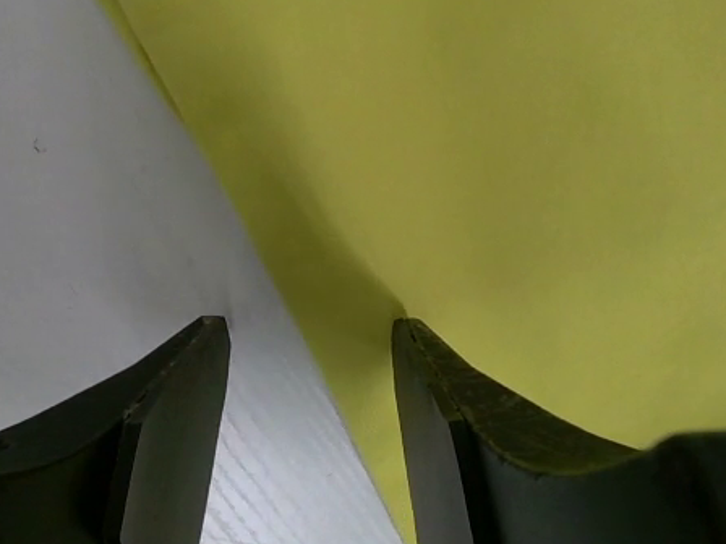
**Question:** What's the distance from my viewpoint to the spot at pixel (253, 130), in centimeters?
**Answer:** 13.8

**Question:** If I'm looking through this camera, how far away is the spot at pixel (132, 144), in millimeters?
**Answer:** 136

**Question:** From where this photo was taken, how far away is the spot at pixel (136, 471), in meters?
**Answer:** 0.082

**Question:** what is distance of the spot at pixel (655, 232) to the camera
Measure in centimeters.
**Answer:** 15.9

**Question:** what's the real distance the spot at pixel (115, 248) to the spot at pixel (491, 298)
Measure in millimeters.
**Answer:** 90

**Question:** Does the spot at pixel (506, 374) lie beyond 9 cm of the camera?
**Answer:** yes

